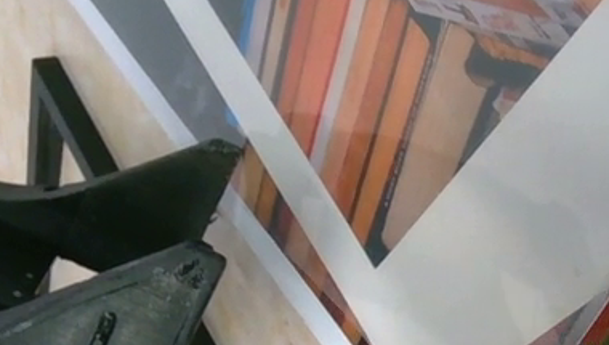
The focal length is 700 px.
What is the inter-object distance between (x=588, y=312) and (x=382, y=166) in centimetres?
8.1

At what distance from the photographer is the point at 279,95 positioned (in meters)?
0.260

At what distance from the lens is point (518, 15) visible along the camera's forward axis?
0.167 metres

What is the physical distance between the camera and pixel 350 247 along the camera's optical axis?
244mm

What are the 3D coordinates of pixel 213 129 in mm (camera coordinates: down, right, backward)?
(-18, -38, -307)

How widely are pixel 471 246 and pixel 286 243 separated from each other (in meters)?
0.103

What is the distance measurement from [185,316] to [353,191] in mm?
70

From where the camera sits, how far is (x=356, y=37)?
0.714 ft

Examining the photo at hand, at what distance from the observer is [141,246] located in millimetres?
302

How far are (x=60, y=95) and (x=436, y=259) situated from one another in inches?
11.94

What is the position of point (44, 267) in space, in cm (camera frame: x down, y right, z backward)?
(4.0, -10.6, -29.5)

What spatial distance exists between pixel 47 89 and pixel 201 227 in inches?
7.50

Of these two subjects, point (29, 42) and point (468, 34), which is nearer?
point (468, 34)

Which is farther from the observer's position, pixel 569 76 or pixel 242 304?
pixel 242 304

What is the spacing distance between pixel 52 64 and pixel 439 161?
32.1 centimetres

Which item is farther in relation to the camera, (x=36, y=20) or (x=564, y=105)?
(x=36, y=20)

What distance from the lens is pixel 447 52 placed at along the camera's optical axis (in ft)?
0.618

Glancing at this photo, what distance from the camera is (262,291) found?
1.013 feet

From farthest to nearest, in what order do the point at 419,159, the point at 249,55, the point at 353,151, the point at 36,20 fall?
the point at 36,20
the point at 249,55
the point at 353,151
the point at 419,159

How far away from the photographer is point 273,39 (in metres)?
0.255

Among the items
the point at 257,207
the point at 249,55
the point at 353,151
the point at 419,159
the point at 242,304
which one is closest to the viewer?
the point at 419,159

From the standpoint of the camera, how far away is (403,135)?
0.210 meters

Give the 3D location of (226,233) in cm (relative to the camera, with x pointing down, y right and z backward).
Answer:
(2.9, -3.5, -32.3)
